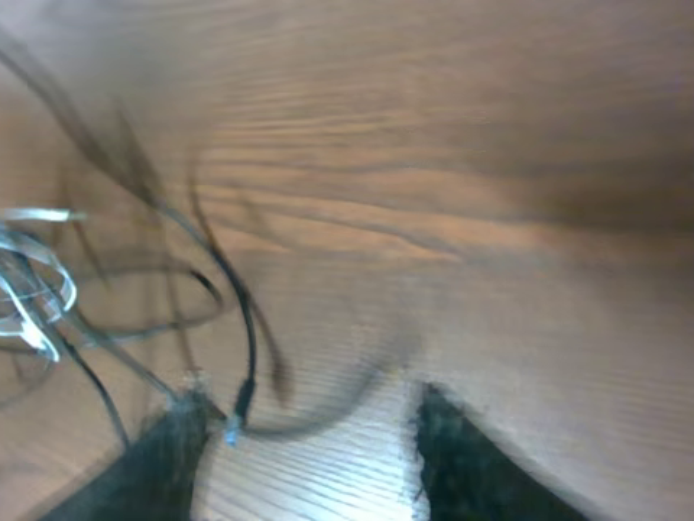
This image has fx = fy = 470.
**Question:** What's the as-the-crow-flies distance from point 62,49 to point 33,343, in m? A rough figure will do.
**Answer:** approximately 0.29 m

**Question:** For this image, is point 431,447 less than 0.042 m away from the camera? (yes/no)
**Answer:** no

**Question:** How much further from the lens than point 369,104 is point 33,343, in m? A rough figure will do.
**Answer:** approximately 0.08 m

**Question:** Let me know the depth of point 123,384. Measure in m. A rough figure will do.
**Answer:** approximately 0.33 m

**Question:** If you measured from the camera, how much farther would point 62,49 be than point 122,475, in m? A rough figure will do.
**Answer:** approximately 0.38 m

